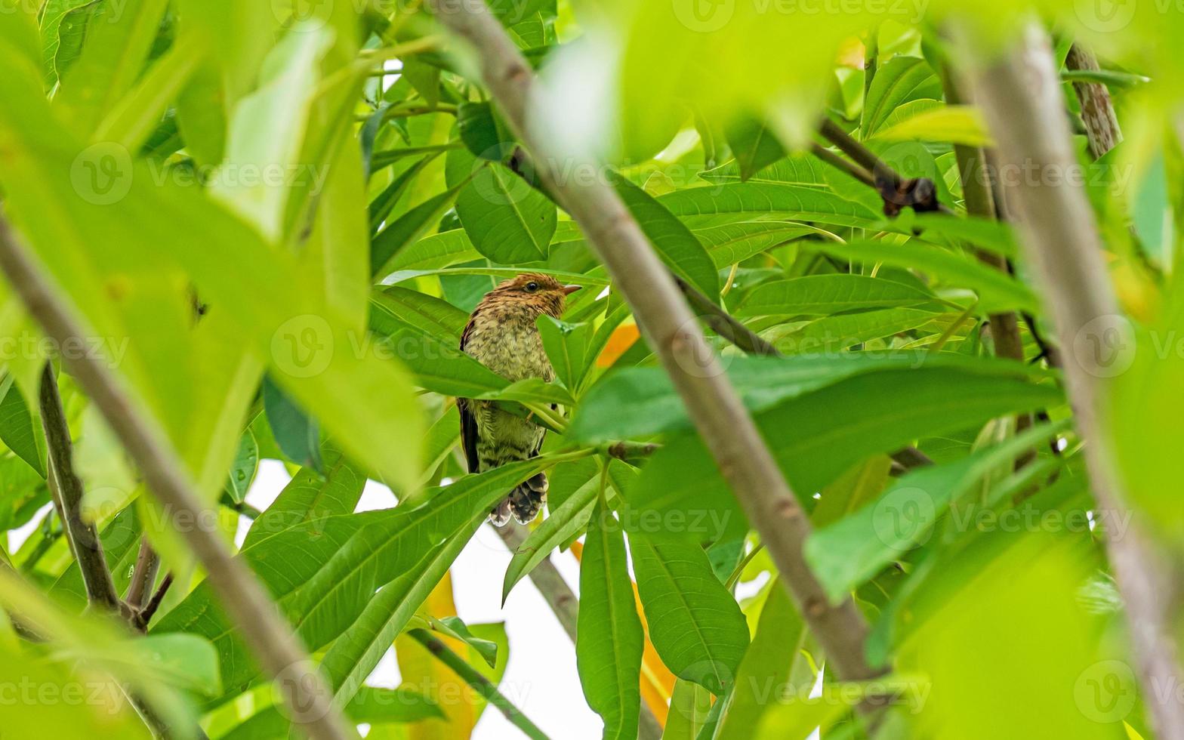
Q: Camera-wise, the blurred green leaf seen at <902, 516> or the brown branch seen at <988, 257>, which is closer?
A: The blurred green leaf.
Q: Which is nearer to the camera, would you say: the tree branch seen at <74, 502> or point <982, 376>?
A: Point <982, 376>.
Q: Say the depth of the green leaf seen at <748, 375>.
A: 0.900 m.
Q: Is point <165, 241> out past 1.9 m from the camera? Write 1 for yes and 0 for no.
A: 0
